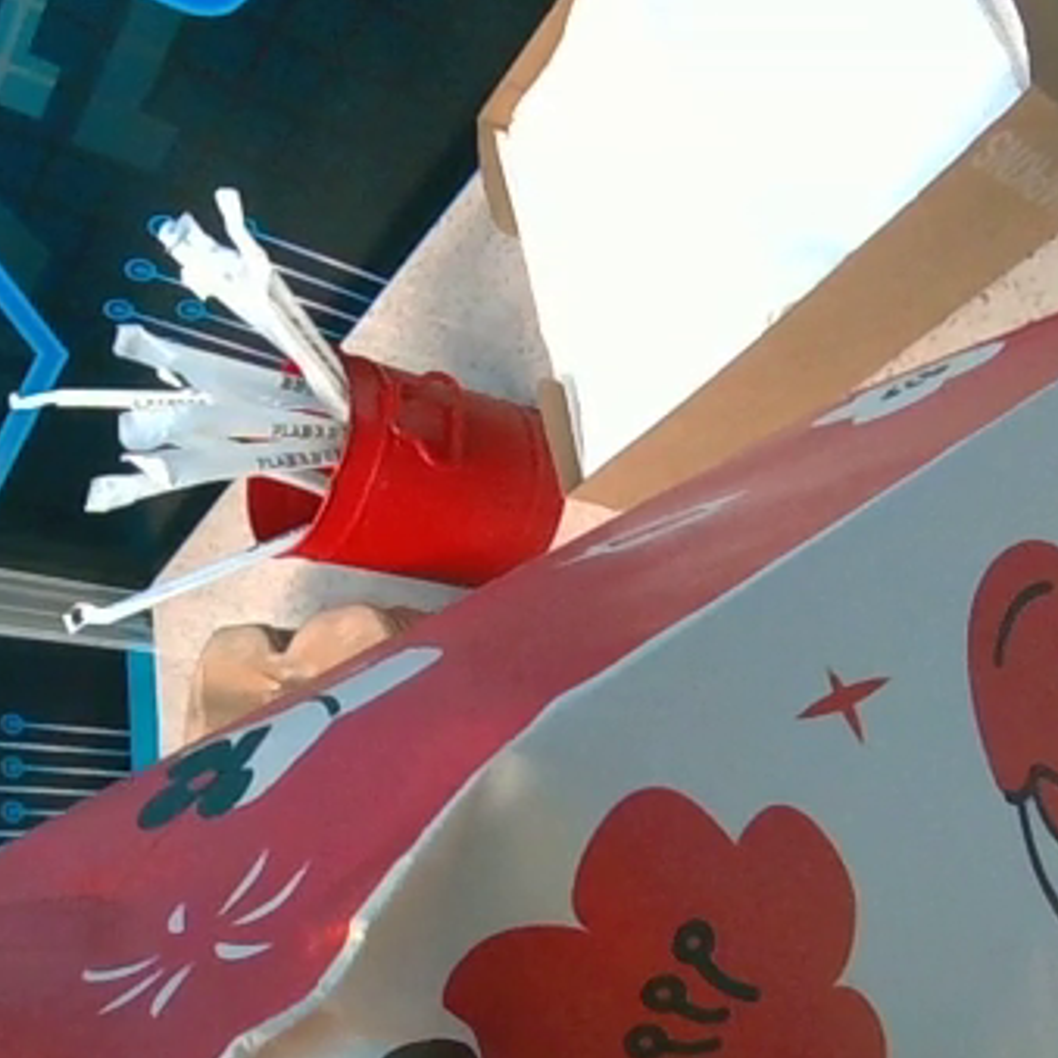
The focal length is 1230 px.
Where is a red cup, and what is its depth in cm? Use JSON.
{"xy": [444, 488], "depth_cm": 52.3}
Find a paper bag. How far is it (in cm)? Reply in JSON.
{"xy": [944, 816], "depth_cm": 12.8}
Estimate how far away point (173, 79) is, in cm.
60.0
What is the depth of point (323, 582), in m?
0.748
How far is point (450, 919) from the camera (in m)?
0.093
